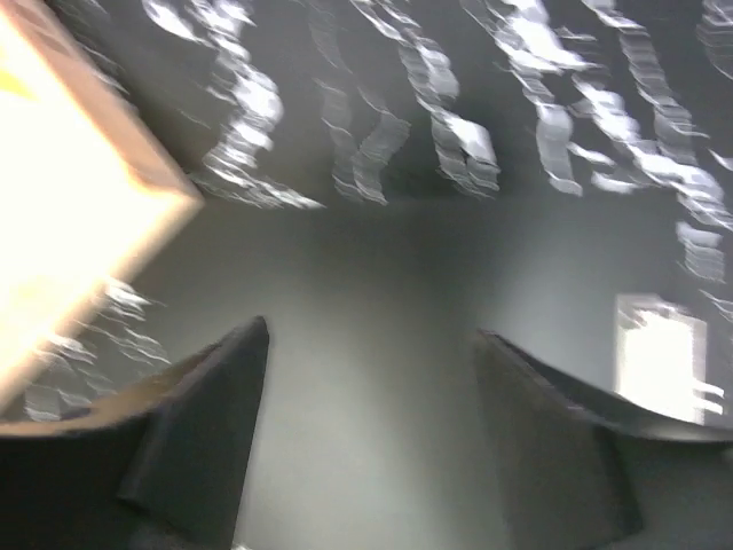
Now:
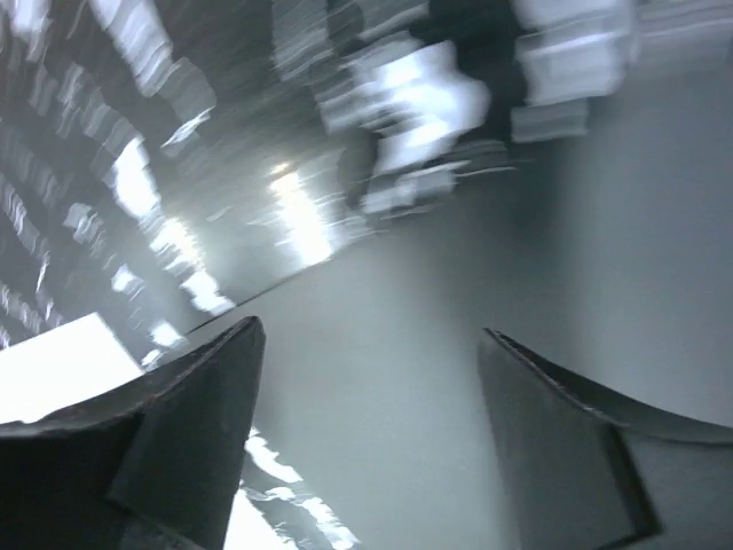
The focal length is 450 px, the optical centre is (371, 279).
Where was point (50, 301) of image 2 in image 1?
hidden
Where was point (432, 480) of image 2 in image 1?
out of view
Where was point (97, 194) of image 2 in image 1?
hidden
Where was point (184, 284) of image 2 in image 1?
hidden
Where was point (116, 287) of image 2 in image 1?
hidden
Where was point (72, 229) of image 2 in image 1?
hidden
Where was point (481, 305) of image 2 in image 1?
[428, 471]
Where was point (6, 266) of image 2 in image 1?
hidden
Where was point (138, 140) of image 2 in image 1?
hidden
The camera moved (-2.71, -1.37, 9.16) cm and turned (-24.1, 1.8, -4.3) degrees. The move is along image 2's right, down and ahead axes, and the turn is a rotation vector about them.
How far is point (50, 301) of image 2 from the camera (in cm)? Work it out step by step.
Match in image 1: hidden, so can't triangulate
Depth by eye ≈ 23.4 cm
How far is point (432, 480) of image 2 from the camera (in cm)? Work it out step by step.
Match in image 1: out of view, so can't triangulate
Depth by eye ≈ 25.1 cm
